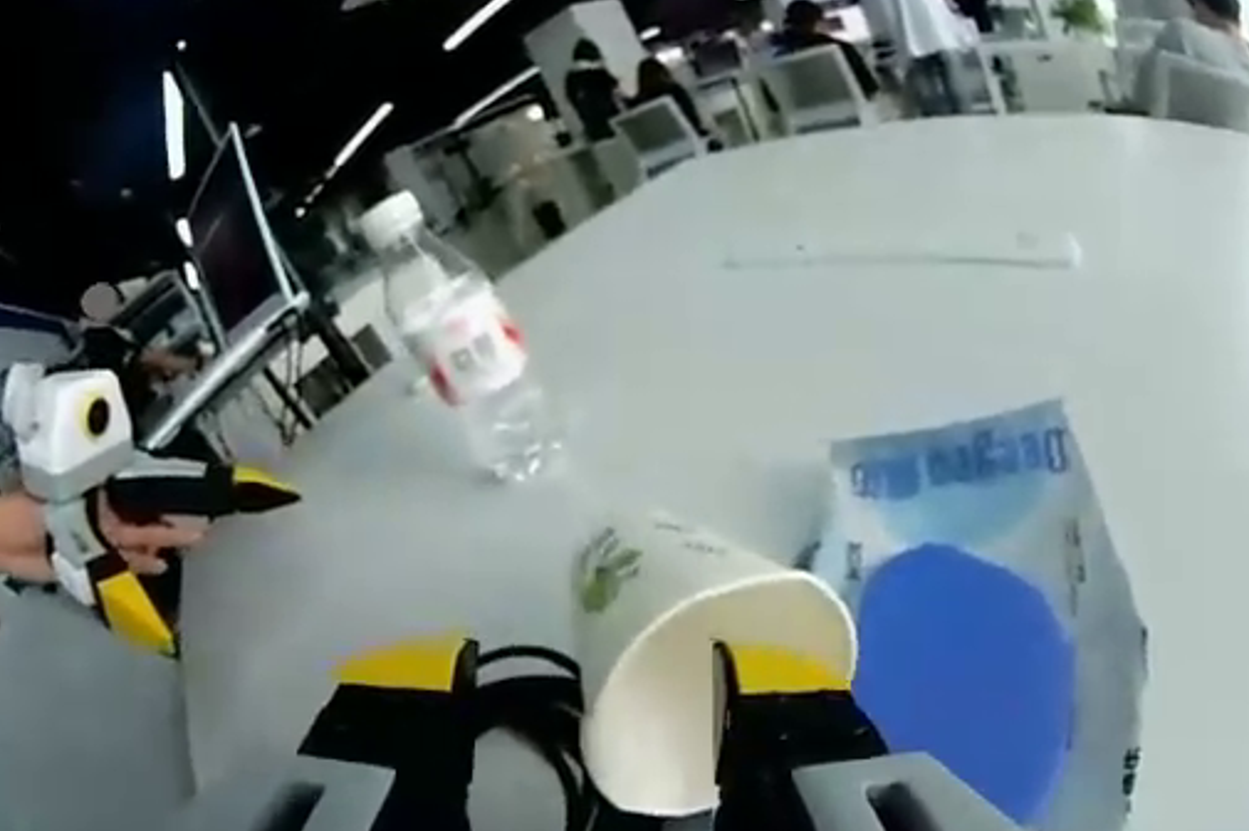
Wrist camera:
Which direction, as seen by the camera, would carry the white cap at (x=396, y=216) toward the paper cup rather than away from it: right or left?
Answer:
Right
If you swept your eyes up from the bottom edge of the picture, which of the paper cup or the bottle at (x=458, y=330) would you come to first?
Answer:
The paper cup
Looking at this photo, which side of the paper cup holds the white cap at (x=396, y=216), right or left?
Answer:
Left
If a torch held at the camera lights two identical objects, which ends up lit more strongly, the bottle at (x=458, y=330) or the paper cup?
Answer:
The paper cup
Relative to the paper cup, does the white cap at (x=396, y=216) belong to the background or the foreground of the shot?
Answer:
The background
